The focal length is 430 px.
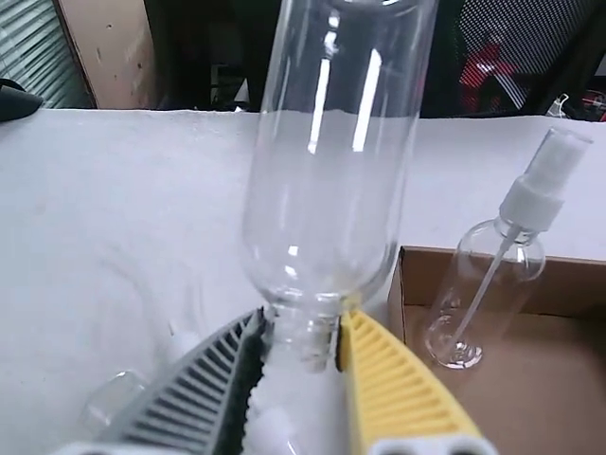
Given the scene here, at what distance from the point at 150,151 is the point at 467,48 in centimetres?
40.9

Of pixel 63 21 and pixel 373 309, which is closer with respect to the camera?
pixel 373 309

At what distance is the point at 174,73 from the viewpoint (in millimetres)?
1411

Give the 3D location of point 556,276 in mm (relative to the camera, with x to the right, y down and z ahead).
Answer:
(156, 30, 265)

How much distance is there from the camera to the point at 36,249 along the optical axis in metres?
0.312

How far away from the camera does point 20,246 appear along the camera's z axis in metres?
0.313

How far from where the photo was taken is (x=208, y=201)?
14.06 inches

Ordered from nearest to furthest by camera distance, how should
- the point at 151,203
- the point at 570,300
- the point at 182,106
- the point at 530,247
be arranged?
the point at 530,247 → the point at 570,300 → the point at 151,203 → the point at 182,106

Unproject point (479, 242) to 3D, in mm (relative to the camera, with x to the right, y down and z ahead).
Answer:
(85, 7, 207)

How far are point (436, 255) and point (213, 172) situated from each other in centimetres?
21.8

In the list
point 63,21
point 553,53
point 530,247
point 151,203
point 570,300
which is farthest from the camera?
point 63,21

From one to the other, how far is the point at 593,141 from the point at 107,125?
48.3 cm

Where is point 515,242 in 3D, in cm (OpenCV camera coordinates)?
(9.9, 0.7, 20.0)

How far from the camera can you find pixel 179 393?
3.42 inches

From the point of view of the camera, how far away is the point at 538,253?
205mm

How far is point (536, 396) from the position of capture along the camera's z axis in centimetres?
24.1

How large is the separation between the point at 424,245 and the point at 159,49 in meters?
1.209

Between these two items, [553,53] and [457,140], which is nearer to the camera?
[457,140]

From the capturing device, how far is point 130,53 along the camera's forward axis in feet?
3.561

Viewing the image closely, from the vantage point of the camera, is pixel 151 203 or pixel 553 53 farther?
pixel 553 53

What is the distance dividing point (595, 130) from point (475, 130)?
0.440ft

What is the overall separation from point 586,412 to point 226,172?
1.029 feet

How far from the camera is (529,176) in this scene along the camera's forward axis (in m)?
0.186
